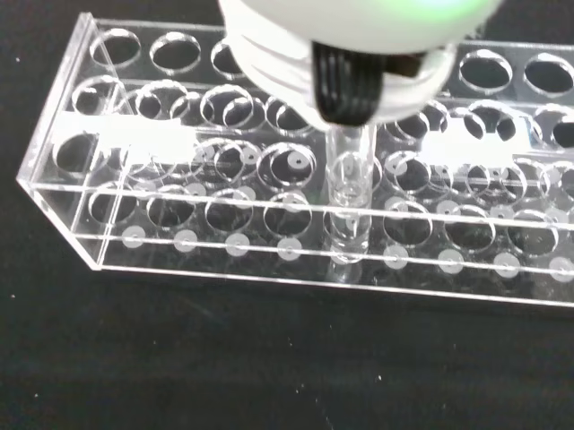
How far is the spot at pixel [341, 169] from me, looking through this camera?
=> 19.2 centimetres
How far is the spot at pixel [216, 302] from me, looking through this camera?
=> 24.3 centimetres
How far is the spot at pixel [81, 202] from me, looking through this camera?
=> 21.9 centimetres
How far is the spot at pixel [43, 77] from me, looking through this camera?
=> 30.4 centimetres
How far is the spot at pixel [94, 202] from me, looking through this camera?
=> 23.3 centimetres
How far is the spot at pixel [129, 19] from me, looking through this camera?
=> 32.3 centimetres
